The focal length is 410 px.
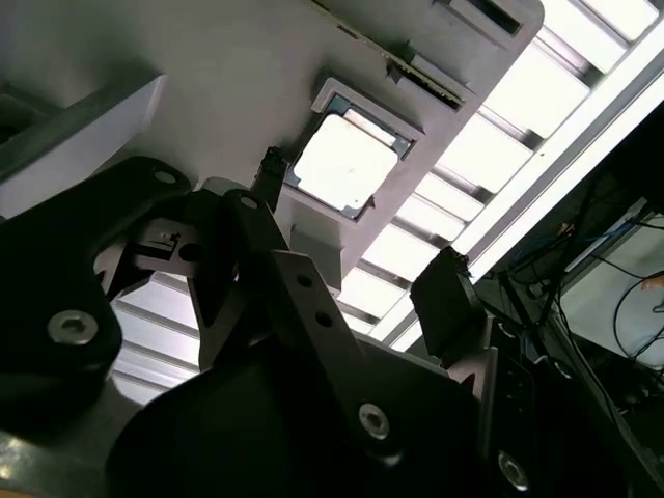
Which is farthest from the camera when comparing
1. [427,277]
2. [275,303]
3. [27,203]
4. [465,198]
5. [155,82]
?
[465,198]

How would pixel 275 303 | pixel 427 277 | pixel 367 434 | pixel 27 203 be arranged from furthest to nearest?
pixel 427 277, pixel 27 203, pixel 275 303, pixel 367 434

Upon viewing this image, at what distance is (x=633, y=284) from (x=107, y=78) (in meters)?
1.428

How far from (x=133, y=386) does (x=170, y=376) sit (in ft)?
0.124

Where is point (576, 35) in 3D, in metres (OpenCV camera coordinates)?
(0.118, -0.101, 0.194)

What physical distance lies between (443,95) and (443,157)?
0.050m

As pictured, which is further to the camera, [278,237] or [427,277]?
[427,277]

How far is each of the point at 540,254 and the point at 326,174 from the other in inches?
45.81

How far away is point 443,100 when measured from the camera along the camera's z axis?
18.4 centimetres

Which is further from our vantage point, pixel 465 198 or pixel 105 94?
pixel 465 198

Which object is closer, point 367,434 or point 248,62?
point 367,434

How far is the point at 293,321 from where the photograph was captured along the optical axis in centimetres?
7.8

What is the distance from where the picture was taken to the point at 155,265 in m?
0.097

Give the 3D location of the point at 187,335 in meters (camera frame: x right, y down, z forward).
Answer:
(-0.109, 0.068, 0.314)

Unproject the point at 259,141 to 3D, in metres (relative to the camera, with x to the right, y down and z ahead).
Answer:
(-0.037, -0.056, 0.218)

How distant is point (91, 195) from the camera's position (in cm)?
8.7

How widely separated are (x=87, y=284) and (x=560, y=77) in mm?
228

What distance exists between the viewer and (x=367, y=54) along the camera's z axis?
193mm

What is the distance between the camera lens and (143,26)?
7.32 inches

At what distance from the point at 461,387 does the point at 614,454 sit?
32 millimetres

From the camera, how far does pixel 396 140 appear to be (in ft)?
0.674

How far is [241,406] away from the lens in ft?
0.212

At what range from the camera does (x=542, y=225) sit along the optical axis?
1234mm
